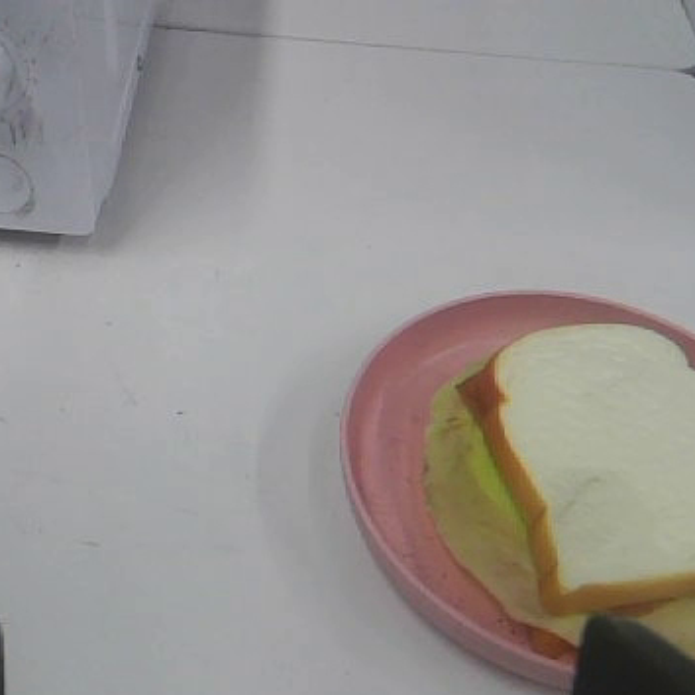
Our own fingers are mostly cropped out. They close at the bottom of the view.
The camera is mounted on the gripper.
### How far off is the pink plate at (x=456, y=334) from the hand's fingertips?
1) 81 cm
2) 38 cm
2)

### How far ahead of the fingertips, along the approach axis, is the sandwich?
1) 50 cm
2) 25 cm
2)

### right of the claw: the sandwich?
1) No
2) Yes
2)

